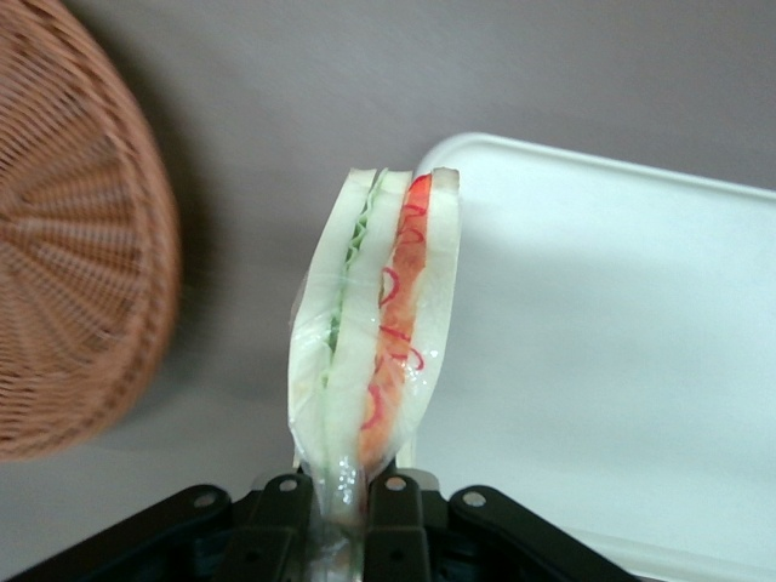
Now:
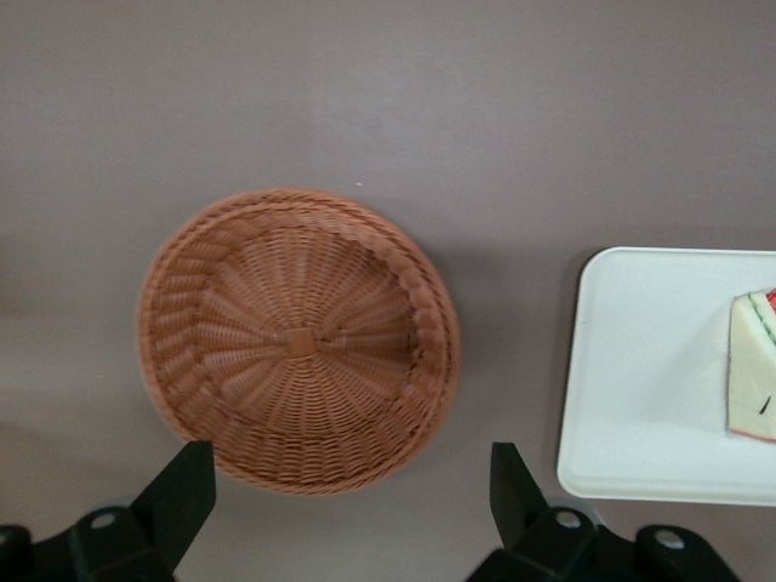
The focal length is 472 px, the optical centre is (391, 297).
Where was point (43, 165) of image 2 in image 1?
out of view
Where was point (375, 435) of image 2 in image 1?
[80, 383]
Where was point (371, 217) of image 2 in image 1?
out of view
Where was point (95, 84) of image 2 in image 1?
out of view
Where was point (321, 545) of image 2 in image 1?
[26, 530]
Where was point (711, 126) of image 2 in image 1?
out of view
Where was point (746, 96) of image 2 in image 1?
out of view
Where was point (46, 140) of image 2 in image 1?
out of view
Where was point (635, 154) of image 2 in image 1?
out of view
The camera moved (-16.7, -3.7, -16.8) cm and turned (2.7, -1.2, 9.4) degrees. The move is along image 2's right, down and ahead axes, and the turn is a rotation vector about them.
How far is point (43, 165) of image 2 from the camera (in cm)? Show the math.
Match in image 1: out of view, so can't triangulate
Depth by eye ~ 44.6 cm
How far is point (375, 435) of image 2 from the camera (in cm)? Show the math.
Match in image 1: (80, 383)
Lens distortion: small
With the camera's turn undone = (80, 383) rotated by (-2.7, 1.2, -9.4) degrees = (110, 454)
Disparity in x = 110 - 375 = -265 px
Pixels from centre = 110 - 391 = -281 px
Depth = (focal length * move right - pixels from centre * move ahead) / disparity = (472 * (-16.7) - (-281) * (-16.8)) / (-265) = (-7882.4 - 4720.8) / (-265) = -12603.2 / (-265) = 47.6 cm
